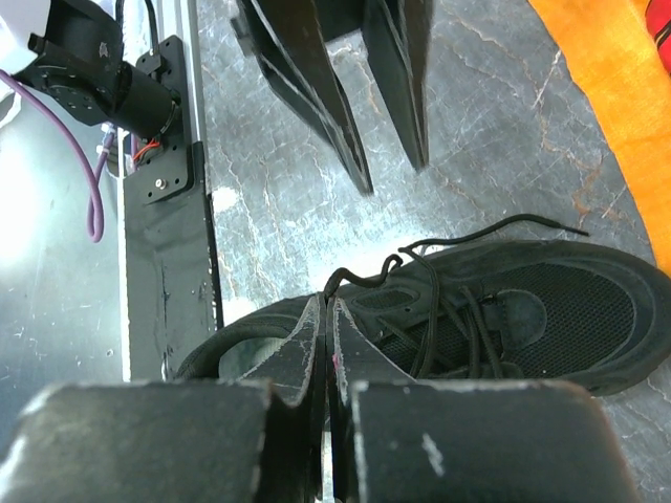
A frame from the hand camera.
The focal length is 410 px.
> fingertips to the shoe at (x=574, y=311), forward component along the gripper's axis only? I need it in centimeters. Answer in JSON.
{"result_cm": 2.2}
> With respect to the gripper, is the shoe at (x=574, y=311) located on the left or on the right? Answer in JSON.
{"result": "right"}
